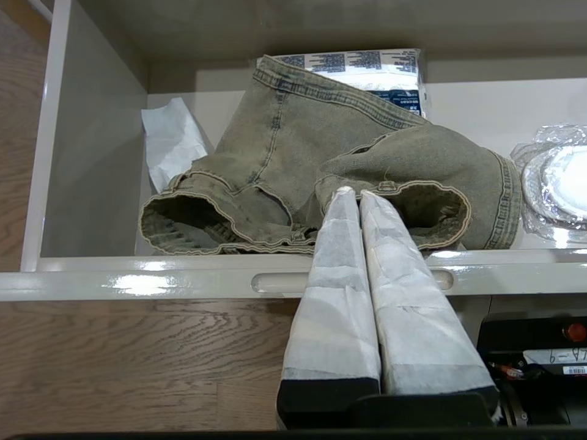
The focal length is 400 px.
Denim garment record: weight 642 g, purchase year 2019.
Give the depth of pixel (126, 51) relative to the camera. [cm] Leave out the unit. -> 46.9
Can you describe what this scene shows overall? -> A two-fingered gripper reaches over the front edge of an open, light-coloured drawer. Inside the drawer are a folded denim garment, a crumpled white piece of paper or tissue, a plastic-wrapped package and some round white items in clear plastic. A brown wood-grain surface is visible below and to the left of the drawer.
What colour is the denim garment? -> It is a faded olive green.
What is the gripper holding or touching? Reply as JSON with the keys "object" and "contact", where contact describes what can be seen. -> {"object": "denim garment", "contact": "the fingertips are at the garment's near edge and appear to be touching or pinching it"}
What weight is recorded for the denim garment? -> The recorded weight of the denim garment is 642 g.
